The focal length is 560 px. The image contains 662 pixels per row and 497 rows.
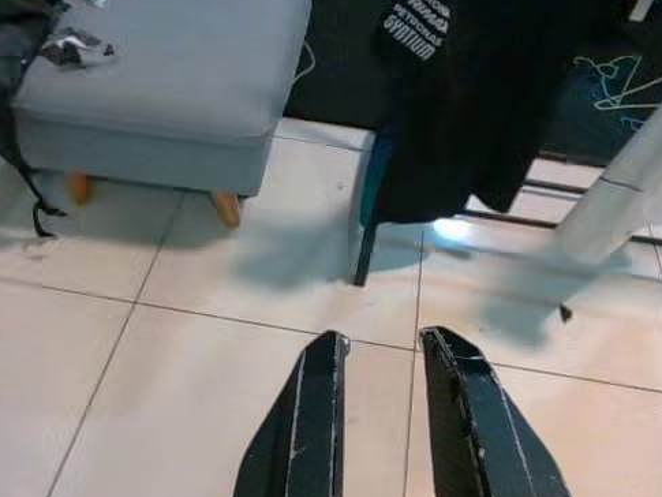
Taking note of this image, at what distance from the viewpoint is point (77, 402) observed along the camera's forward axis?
3.117 ft

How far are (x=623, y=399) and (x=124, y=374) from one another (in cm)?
92.6

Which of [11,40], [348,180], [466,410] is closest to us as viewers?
[466,410]

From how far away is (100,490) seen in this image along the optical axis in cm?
86.9

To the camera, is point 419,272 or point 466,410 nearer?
point 466,410

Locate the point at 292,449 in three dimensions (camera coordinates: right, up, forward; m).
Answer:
(-0.005, -0.027, 0.072)

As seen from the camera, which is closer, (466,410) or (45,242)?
(466,410)

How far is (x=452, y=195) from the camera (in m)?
1.00

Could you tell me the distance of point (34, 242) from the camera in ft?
3.76

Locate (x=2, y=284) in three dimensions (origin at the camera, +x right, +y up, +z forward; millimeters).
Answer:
(-632, -70, 1078)

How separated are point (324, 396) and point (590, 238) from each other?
38.87 inches

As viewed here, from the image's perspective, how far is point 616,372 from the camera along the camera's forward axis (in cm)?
104.7

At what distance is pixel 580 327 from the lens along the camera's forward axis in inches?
43.62

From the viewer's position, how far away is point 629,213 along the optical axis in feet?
2.89

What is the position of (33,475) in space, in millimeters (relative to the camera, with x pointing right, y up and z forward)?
(-473, -362, 875)

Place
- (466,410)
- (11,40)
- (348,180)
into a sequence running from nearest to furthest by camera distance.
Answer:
(466,410) → (11,40) → (348,180)

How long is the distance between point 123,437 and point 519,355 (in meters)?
0.74

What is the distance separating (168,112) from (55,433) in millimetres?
562

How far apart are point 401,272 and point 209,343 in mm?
419

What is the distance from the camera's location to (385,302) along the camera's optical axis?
3.657ft

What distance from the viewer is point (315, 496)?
0.07 metres

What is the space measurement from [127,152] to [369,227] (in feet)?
1.48
